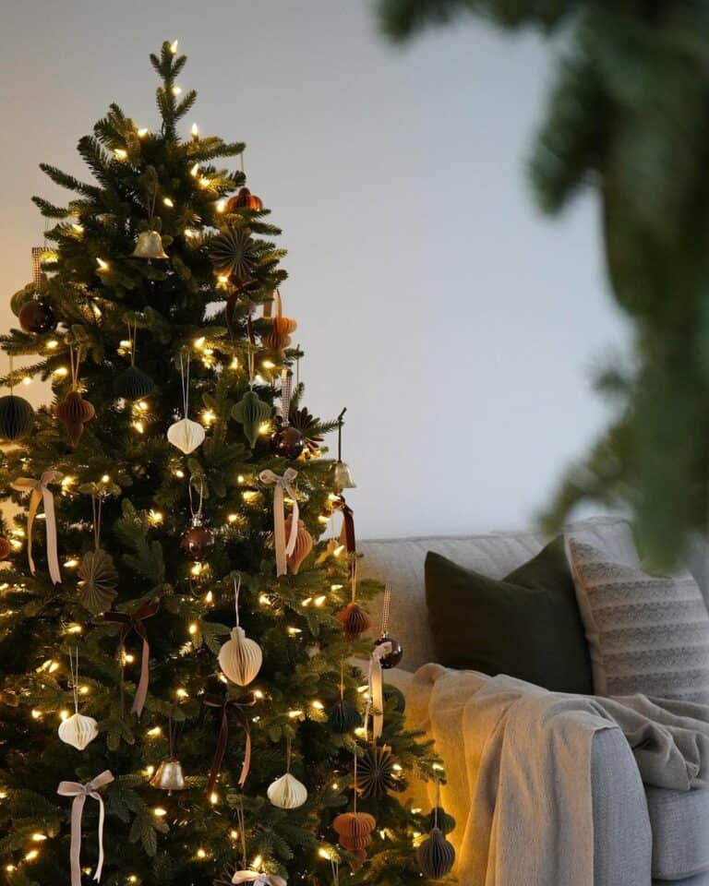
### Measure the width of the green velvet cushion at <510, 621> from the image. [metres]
0.45 m

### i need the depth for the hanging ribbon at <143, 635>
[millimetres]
2642 mm

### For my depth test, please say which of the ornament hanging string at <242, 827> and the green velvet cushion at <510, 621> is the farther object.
the green velvet cushion

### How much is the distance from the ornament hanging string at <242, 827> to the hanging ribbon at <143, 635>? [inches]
16 in

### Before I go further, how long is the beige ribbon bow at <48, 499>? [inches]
8 in

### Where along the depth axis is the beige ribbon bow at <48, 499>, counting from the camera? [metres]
2.69 m

